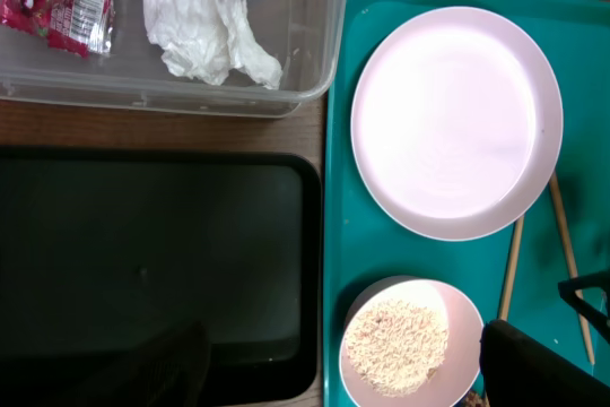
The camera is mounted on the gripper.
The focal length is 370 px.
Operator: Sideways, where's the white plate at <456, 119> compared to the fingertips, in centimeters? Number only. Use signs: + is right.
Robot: 9.4
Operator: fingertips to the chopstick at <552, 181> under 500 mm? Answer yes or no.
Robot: Yes
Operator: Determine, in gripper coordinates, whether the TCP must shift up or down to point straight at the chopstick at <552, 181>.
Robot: down
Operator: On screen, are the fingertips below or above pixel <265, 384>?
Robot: Above
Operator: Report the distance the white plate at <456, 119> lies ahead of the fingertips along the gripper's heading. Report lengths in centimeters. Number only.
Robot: 24.4
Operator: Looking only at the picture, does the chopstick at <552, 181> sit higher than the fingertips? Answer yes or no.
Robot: Yes
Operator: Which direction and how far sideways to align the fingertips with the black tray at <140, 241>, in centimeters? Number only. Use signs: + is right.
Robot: -15.8
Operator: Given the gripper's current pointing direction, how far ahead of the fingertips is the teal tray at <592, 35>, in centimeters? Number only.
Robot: 30.0
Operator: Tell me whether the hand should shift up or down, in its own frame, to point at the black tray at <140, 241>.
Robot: down
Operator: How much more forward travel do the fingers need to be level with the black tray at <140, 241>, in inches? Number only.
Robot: 6.6
